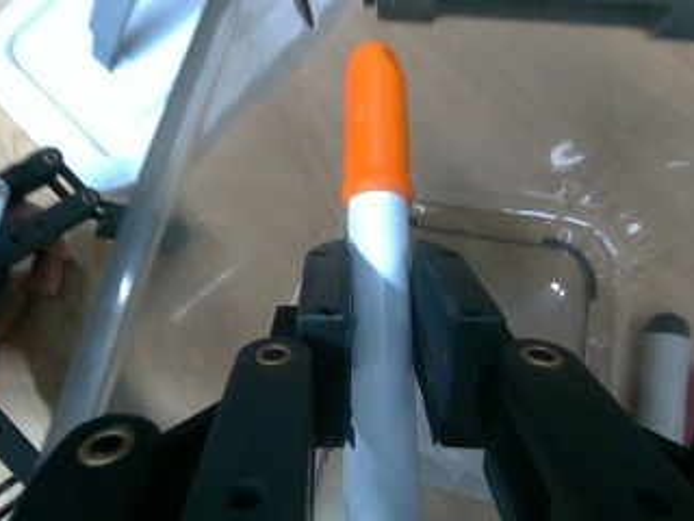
Camera-to-point at (434, 92) range (cm)?
Answer: 24.5 cm
What's the front-to-back distance from the point at (55, 213) to the point at (643, 105), relative to the camera (cm)?
Answer: 3.4 cm
Determine whether the point at (302, 55) is positioned at a distance of less than 20 cm from the camera. Yes or no?
Answer: No
Looking at this photo, what's the depth of the point at (617, 337) (cm)?
Answer: 20.1 cm
Estimate the true distance between the point at (302, 55) and the point at (434, 92). Answer in cm.
Answer: 7.8 cm
How far off is the point at (573, 116) from whoever took this picture (cm)?
Answer: 23.1 cm
